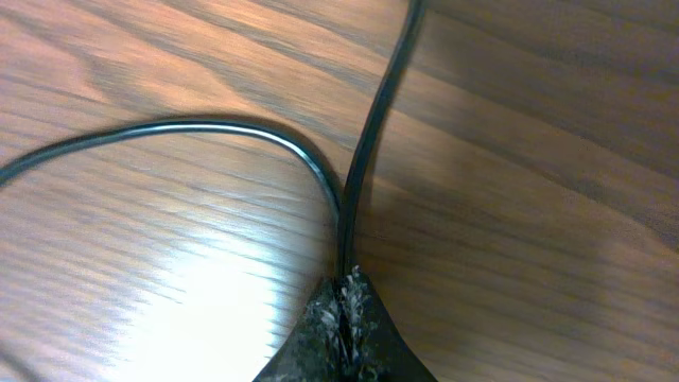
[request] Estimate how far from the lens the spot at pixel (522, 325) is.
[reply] Depth: 3.9 inches.
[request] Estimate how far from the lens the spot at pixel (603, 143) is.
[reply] Depth: 3.9 inches.
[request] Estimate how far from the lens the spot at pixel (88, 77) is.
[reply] Depth: 4.3 inches.
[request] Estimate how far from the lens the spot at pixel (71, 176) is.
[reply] Depth: 4.3 inches.
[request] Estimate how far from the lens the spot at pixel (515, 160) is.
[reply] Depth: 3.9 inches.
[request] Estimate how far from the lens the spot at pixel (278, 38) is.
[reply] Depth: 4.1 inches.
